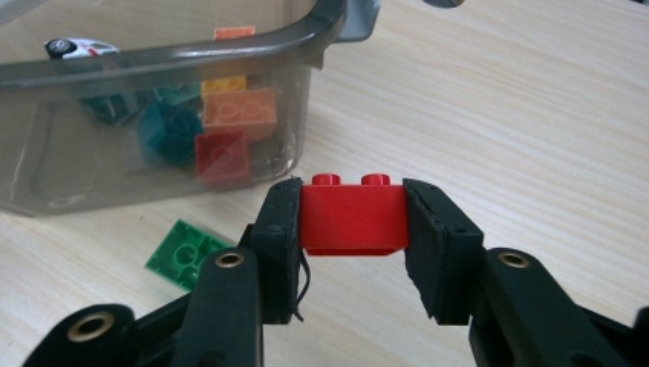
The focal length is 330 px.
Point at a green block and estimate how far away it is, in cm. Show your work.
Position in the image: (187, 245)
Endpoints: (170, 278), (203, 233)
Size in the image = sqrt((203 - 170)^2 + (278 - 233)^2) = 56 px
True size ≈ 3.0 cm
Depth = focal length * true size / size in the image = 330 * 3.0 / 56 = 17.7 cm
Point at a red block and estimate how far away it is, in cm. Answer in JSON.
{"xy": [352, 214], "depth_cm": 9.5}
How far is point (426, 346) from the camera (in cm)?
18.7
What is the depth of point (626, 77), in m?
0.287
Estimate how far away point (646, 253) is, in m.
0.215
